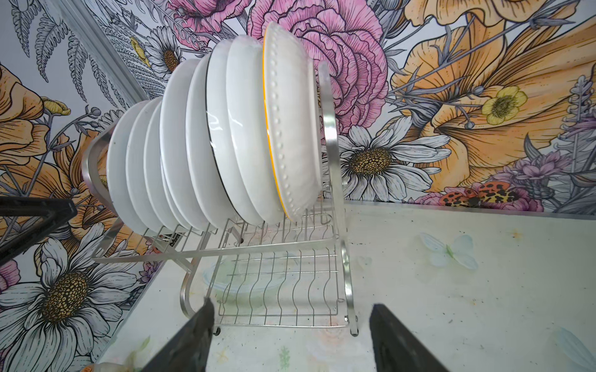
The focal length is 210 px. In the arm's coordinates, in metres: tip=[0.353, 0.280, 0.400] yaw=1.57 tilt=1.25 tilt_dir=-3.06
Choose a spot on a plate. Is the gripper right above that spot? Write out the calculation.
Plate: at (245, 58)
Where the gripper would land: below the picture
Gap right in the picture ≈ -0.021 m
Gap up in the picture ≈ 0.165 m
Picture right, in the arm's axes = (cos(yaw), sin(yaw)) = (cos(1.57), sin(1.57)) = (0.001, 1.000)
Picture up, in the arm's axes = (-sin(yaw), cos(yaw)) = (-1.000, 0.001)
Move = gap right · picture right + gap up · picture up = -0.021 · (0.001, 1.000) + 0.165 · (-1.000, 0.001) = (-0.165, -0.021) m
New position = tip + move = (0.353, 0.280) + (-0.165, -0.021) = (0.188, 0.259) m
Length of the move = √((-0.165)² + (-0.021)²) = 0.166 m
Lined up (within 0.02 m)? 0.166 ≥ 0.02, so no
